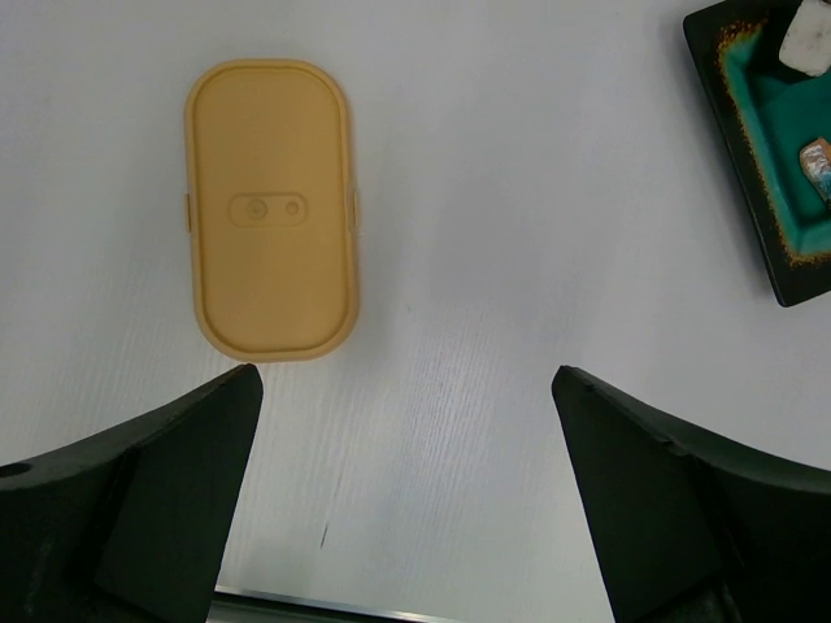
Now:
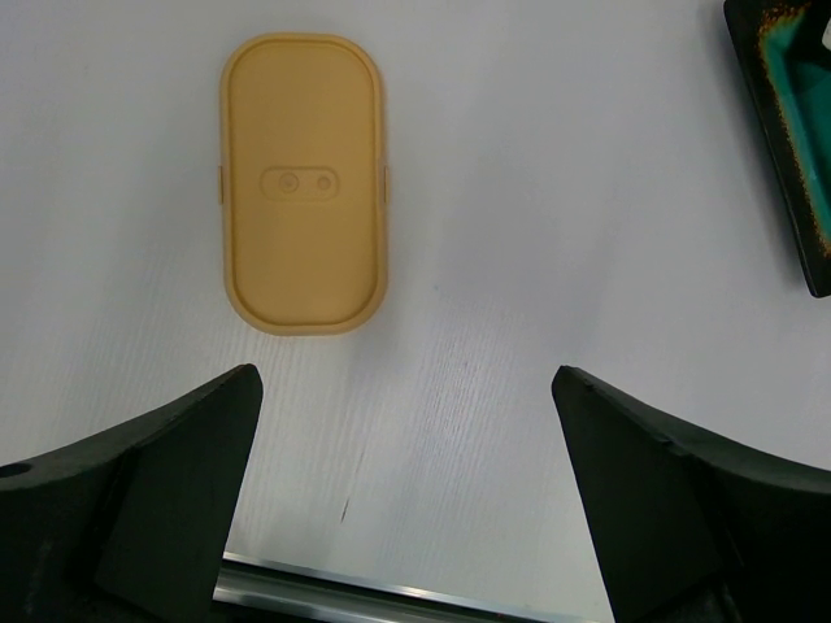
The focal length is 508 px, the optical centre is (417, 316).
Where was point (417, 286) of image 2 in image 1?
[390, 308]
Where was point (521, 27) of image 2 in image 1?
[485, 47]
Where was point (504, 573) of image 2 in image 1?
[486, 591]
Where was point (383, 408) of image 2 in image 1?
[360, 431]
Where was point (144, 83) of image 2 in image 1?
[107, 113]
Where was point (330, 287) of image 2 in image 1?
[302, 312]
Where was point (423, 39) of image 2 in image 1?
[388, 61]
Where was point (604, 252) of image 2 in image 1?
[575, 268]
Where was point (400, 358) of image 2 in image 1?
[375, 381]
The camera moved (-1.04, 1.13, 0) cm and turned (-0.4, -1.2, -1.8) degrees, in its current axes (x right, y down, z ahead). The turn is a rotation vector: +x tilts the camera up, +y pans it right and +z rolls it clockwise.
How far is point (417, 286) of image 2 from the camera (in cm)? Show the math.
Same point in image 1: (390, 308)
Lens distortion: small
Without the rotation = (390, 308) rotated by (0.4, 1.2, 1.8) degrees = (401, 304)
Parallax in y = 304 - 286 = 18 px
Pixels from centre = 304 - 316 = -12 px
Depth = (focal length · move down - pixels from centre · move ahead) / parallax = (508 · 1.13 - (-12) · 0) / 18 = (574.04 - 0) / 18 = 574.04 / 18 = 31.9 cm
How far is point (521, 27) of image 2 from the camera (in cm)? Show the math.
Same point in image 1: (485, 47)
Lens distortion: small
Without the rotation = (485, 47) rotated by (0.4, 1.2, 1.8) degrees = (505, 44)
Parallax in y = 44 - 27 = 17 px
Pixels from centre = 44 - 316 = -272 px
Depth = (focal length · move down - pixels from centre · move ahead) / parallax = (508 · 1.13 - (-272) · 0) / 17 = (574.04 - 0) / 17 = 574.04 / 17 = 33.8 cm
